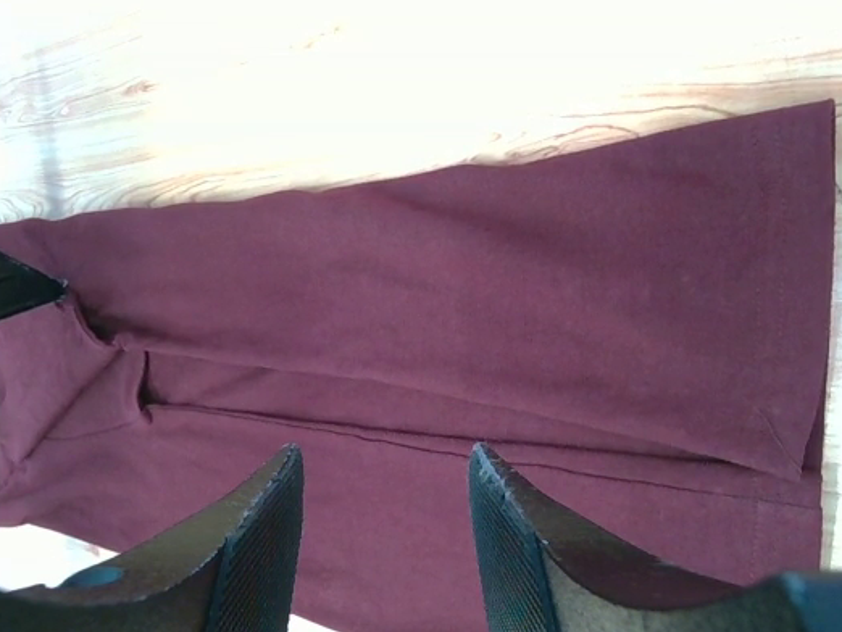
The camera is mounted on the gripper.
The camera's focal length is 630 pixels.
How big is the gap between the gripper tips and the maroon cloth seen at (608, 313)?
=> 5.2 inches from the fingertips.
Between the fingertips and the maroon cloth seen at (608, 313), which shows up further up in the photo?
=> The maroon cloth seen at (608, 313) is further up in the photo.
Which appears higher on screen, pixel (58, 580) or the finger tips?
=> The finger tips are higher in the image.
